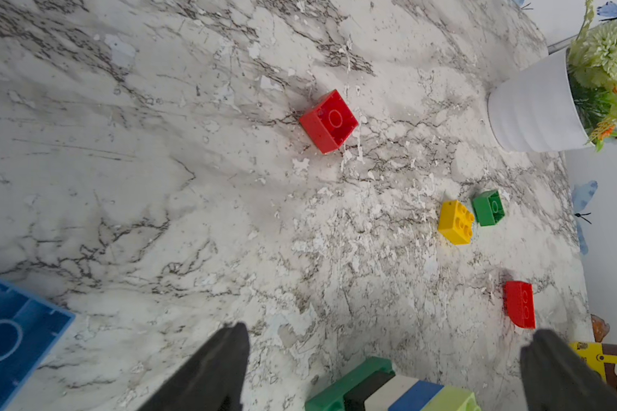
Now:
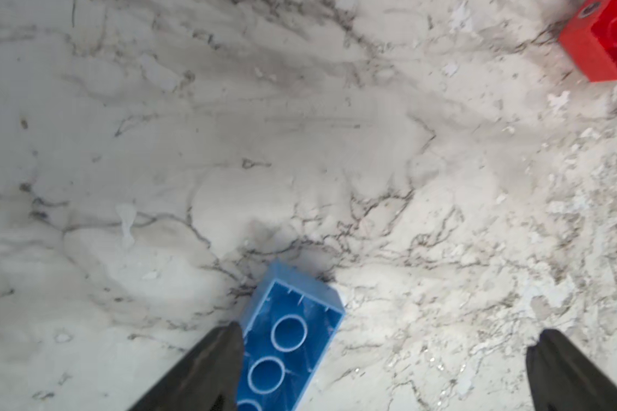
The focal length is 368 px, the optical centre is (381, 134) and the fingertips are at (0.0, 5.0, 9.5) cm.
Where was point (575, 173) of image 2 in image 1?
[315, 220]
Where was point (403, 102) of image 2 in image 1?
[167, 146]
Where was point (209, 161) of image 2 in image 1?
out of view
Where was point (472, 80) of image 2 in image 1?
[231, 139]
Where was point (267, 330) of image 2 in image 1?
out of view
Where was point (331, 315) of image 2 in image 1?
[57, 319]
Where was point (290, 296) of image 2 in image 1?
[8, 297]
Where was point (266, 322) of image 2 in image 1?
out of view
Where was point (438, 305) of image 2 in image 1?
[185, 335]
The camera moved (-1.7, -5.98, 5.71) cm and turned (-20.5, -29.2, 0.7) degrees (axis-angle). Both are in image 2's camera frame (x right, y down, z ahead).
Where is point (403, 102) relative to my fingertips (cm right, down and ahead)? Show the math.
Same point in image 1: (167, 146)
Lens distortion: small
With the camera's turn undone = (167, 146) rotated by (20.5, 29.2, -0.7) degrees = (371, 16)
Disparity in y = 16 - 102 = -86 px
Pixels from centre = 16 - 134 = -118 px
Depth = (focal length * move down - pixels from centre * move ahead) / disparity = (368 * (-5.98) - (-118) * 5.71) / (-86) = (-2200.64 - (-673.78)) / (-86) = -1526.86 / (-86) = 17.8 cm
Right of the camera = (x - centre x) * depth / focal length = (403 - 381) * 17.8 / 368 = 1.1 cm
Down from the camera = (y - centre y) * depth / focal length = (102 - 134) * 17.8 / 368 = -1.5 cm
Offset = (right, down, depth) - fingertips = (1.1, -1.5, 17.8) - (0.0, 5.0, 9.5) = (1.1, -6.5, 8.3) cm
Between the fingers? no
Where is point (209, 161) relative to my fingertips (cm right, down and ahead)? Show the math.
Same point in image 1: out of view, so can't triangulate
Depth by eye ≈ 14.7 cm
Right of the camera = (x - centre x) * depth / focal length = (209 - 381) * 14.7 / 368 = -6.9 cm
Down from the camera = (y - centre y) * depth / focal length = (161 - 134) * 14.7 / 368 = 1.1 cm
Offset = (right, down, depth) - fingertips = (-6.9, 1.1, 14.7) - (0.0, 5.0, 9.5) = (-6.9, -3.9, 5.2) cm
Between the fingers? no
